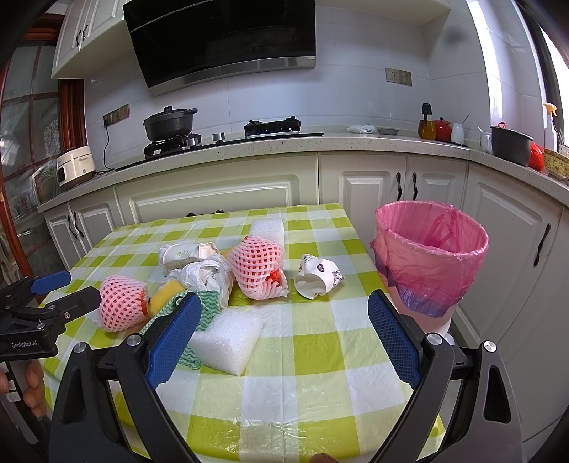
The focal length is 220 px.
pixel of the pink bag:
<430, 263>
